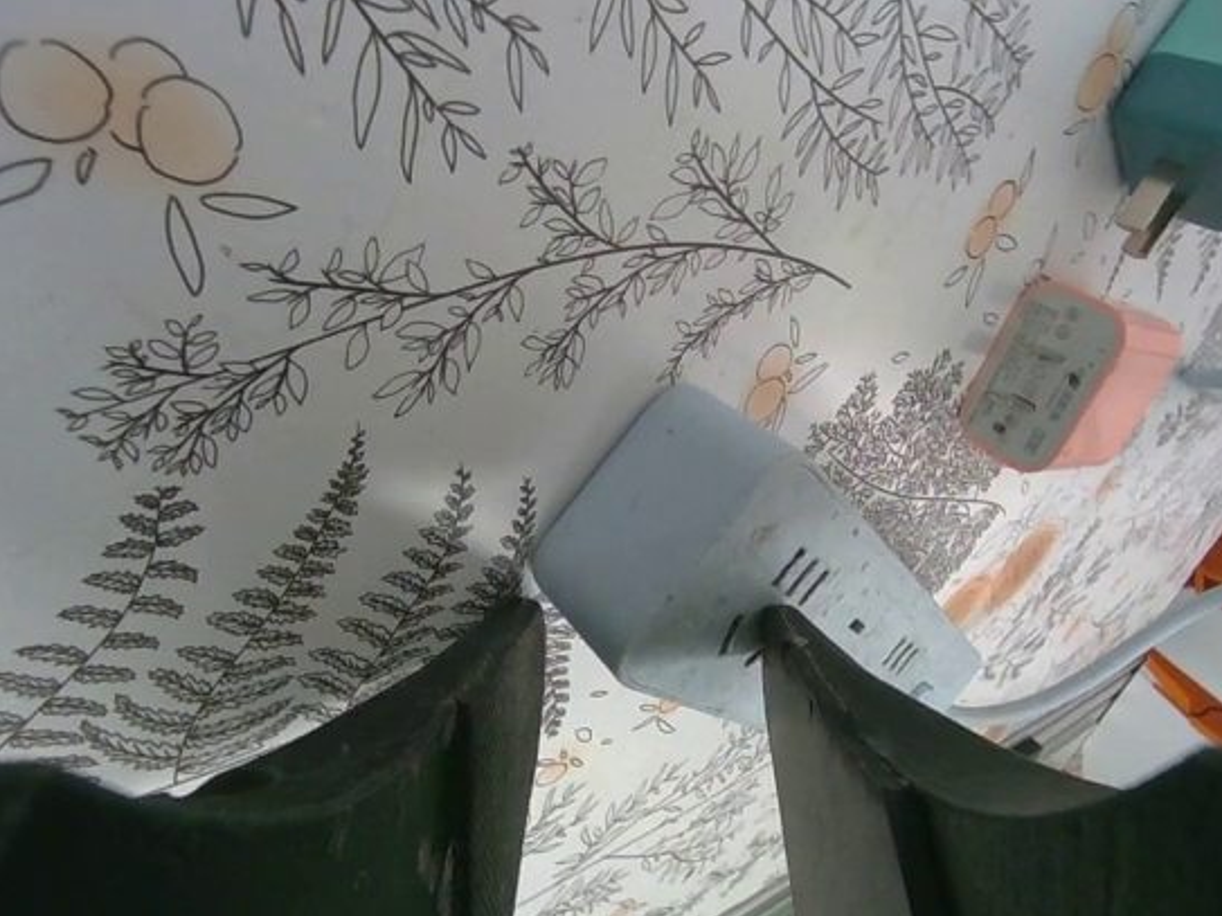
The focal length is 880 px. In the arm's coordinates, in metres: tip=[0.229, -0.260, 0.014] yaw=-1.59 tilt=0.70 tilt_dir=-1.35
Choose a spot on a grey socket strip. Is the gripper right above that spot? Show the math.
Grey socket strip: at (703, 548)
Spot straight below the gripper: (644, 614)
Error right in the image ≈ 0.003 m
Error up in the image ≈ 0.022 m
Image right, in the arm's axes = (cos(yaw), sin(yaw)) = (cos(-1.59), sin(-1.59)) = (-0.019, -1.000)
Image up, in the arm's axes = (-sin(yaw), cos(yaw)) = (1.000, -0.019)
Move = error right × image right + error up × image up = 0.003 × (-0.019, -1.000) + 0.022 × (1.000, -0.019) = (0.022, -0.003) m
Goal = tip + move = (0.229, -0.260) + (0.022, -0.003) = (0.251, -0.263) m
Distance to move = √(0.022² + (-0.003)²) = 0.022 m
Lined up (within 0.02 m)? 0.022 ≥ 0.02, so no
